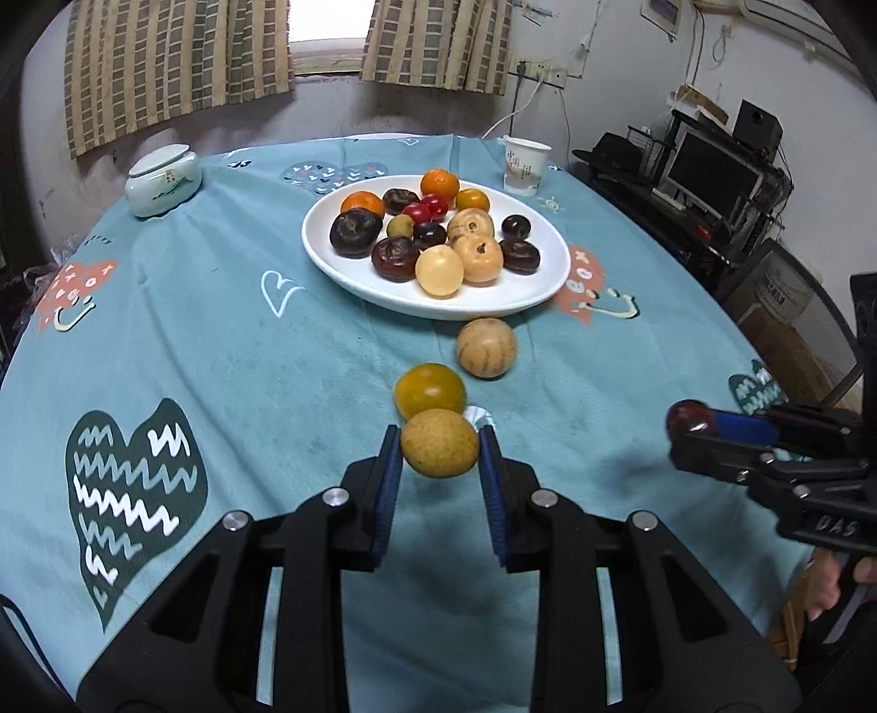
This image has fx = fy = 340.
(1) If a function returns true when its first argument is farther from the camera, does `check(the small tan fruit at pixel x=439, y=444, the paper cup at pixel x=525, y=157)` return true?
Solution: no
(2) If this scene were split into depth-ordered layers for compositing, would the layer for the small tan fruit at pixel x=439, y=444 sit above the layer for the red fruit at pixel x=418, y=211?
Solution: yes
